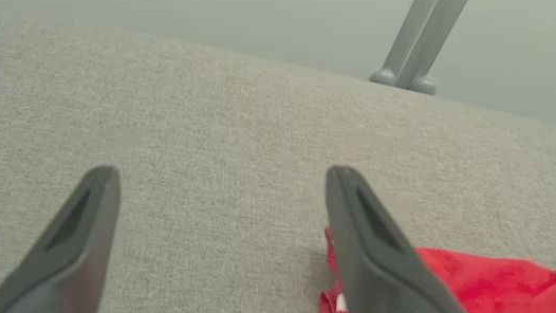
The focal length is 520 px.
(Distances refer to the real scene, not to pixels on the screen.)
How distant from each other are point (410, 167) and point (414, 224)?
0.061 metres

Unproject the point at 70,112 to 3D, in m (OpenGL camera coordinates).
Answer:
(-0.134, 0.029, -0.318)

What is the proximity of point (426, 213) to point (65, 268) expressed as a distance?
0.294 meters

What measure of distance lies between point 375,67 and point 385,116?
0.412m

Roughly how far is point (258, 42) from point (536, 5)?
1.312ft

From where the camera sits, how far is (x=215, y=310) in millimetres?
241

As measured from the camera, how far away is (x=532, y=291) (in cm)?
28.3

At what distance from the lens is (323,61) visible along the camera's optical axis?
2.667 feet

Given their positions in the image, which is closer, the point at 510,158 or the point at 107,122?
the point at 107,122

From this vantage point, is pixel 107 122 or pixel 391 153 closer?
pixel 107 122

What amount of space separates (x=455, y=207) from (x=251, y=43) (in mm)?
498

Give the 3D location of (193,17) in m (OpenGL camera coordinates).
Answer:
(-0.124, 0.207, -0.751)

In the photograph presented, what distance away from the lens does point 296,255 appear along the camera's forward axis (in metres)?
0.281

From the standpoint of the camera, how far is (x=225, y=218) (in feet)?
0.937

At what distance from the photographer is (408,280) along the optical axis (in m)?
0.078

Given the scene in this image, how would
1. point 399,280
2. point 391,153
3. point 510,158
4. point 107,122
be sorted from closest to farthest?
1. point 399,280
2. point 107,122
3. point 391,153
4. point 510,158

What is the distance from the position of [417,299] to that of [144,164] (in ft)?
0.806

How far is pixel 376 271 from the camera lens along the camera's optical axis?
81 millimetres

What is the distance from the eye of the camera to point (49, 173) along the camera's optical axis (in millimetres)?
272

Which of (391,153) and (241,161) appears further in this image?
(391,153)

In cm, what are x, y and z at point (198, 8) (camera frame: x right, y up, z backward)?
(-11.7, 21.7, -74.3)

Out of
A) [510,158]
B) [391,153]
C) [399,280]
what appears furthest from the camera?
[510,158]

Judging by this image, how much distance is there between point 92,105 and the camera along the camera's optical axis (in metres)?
0.332
